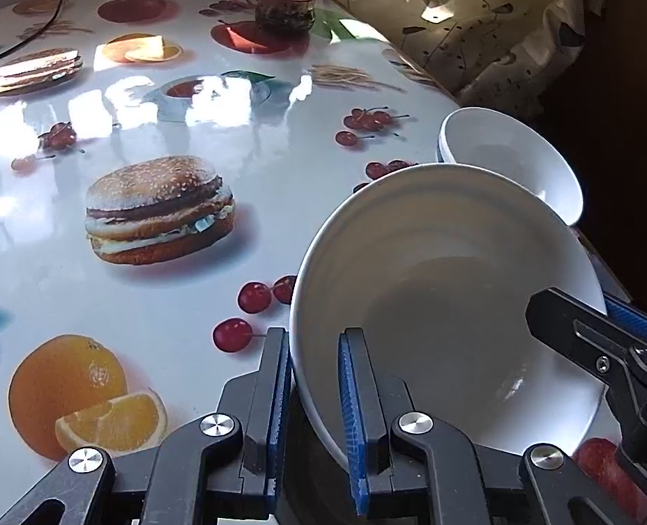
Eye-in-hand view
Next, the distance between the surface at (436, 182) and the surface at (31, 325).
~20.4 cm

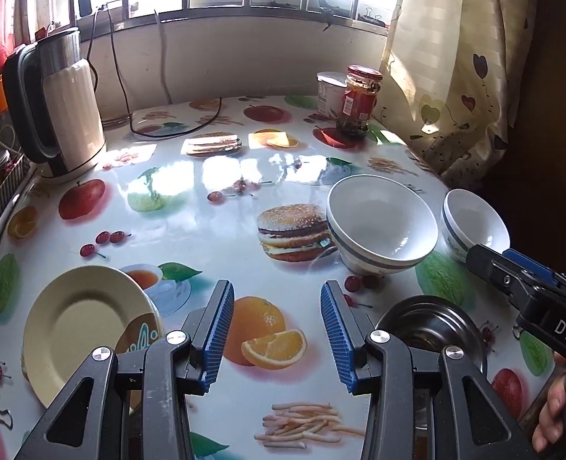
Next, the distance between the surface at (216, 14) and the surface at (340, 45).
~32.1 cm

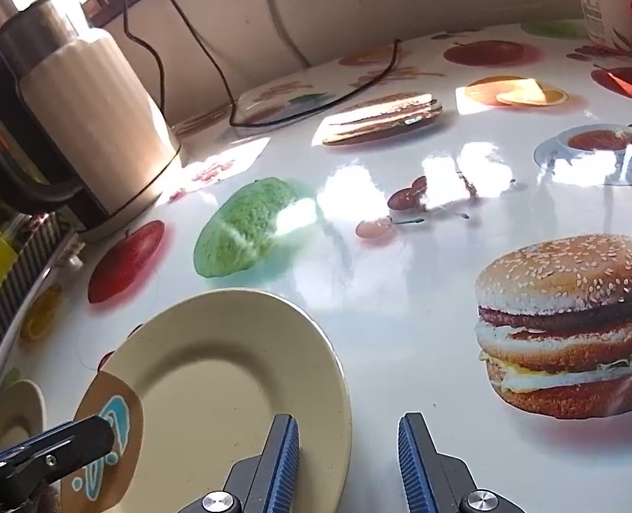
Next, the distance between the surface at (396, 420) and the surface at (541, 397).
~5.1 cm

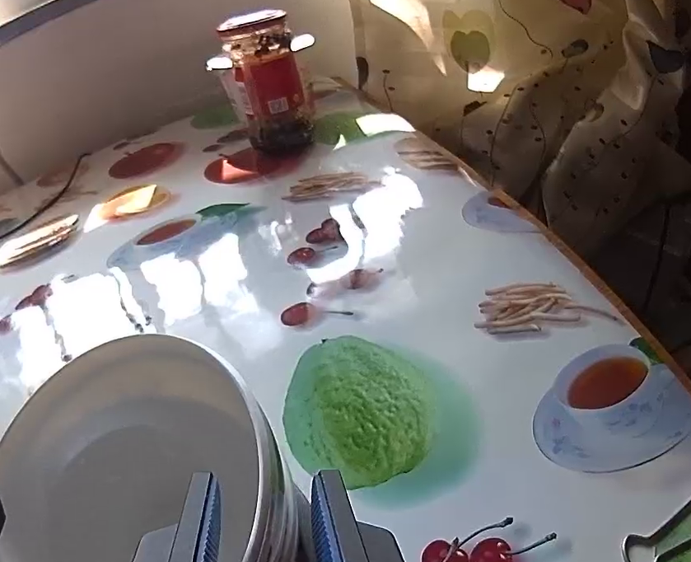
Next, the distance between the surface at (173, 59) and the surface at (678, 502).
~69.5 cm

